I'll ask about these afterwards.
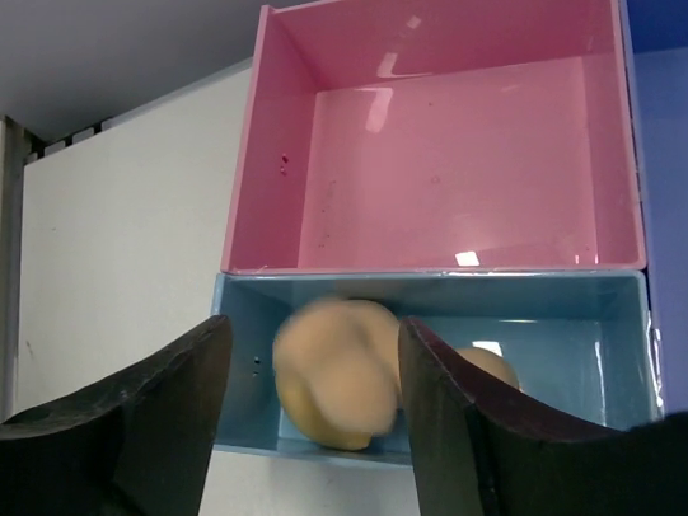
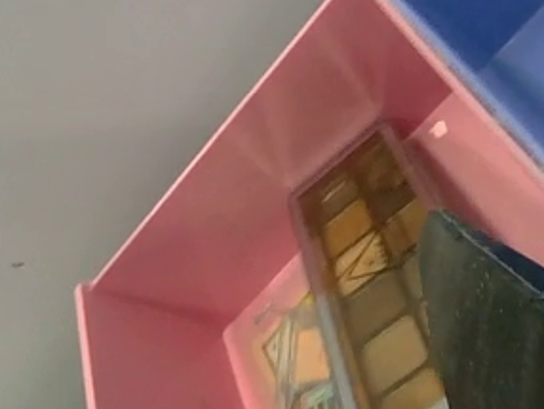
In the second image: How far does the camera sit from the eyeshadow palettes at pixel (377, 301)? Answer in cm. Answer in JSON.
{"answer_cm": 23.6}

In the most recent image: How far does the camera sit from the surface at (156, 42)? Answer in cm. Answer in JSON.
{"answer_cm": 36.6}

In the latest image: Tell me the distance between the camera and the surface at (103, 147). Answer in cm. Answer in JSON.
{"answer_cm": 37.7}

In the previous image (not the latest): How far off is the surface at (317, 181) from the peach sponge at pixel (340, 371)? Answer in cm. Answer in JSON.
{"answer_cm": 13.4}

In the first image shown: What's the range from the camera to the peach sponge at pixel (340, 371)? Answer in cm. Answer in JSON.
{"answer_cm": 21.2}

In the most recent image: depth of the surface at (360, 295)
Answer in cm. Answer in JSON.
{"answer_cm": 24.3}

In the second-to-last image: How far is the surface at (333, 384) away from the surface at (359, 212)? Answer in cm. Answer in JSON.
{"answer_cm": 11.3}

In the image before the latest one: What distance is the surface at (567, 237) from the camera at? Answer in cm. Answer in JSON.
{"answer_cm": 25.1}

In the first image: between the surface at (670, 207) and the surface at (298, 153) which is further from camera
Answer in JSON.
{"answer": "surface at (298, 153)"}

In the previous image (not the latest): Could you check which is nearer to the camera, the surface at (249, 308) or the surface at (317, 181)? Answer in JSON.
{"answer": "surface at (249, 308)"}

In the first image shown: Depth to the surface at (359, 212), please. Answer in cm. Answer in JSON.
{"answer_cm": 28.9}

